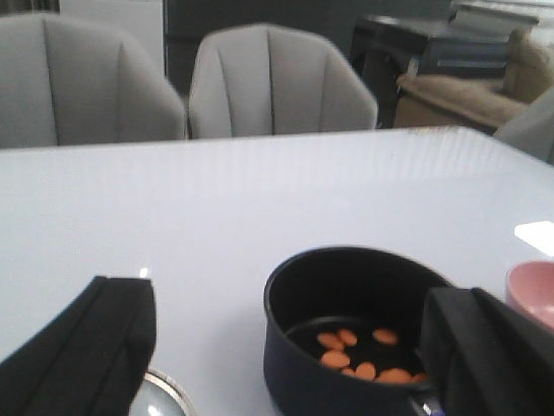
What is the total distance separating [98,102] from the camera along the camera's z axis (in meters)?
1.079

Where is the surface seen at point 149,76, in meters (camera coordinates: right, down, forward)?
(-0.269, -0.278, 1.066)

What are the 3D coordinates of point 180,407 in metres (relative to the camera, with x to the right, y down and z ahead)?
(-0.073, 0.152, 0.388)

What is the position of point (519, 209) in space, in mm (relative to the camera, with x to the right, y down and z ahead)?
(381, 2, 775)

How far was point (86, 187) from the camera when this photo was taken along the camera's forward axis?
0.709 metres

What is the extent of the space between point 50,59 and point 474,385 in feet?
3.761

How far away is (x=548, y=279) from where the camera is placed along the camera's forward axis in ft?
1.771

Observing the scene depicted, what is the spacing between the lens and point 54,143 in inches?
42.93

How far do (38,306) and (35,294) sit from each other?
0.021 metres

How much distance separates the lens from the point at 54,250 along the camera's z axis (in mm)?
571

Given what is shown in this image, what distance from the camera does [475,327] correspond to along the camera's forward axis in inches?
3.55

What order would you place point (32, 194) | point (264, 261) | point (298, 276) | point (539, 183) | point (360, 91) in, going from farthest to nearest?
point (360, 91)
point (539, 183)
point (32, 194)
point (264, 261)
point (298, 276)

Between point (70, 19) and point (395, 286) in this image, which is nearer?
point (395, 286)

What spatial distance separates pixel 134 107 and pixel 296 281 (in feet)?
2.477

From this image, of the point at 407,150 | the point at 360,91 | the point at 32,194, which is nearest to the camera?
the point at 32,194

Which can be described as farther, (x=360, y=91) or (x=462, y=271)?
(x=360, y=91)

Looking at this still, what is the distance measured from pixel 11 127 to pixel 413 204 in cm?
80.1

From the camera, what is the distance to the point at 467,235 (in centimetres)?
68.5

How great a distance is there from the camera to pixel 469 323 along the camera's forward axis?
0.091 meters

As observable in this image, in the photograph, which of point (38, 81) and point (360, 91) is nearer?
point (38, 81)

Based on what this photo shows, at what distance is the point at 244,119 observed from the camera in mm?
1221

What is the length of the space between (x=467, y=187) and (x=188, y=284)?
52.0cm
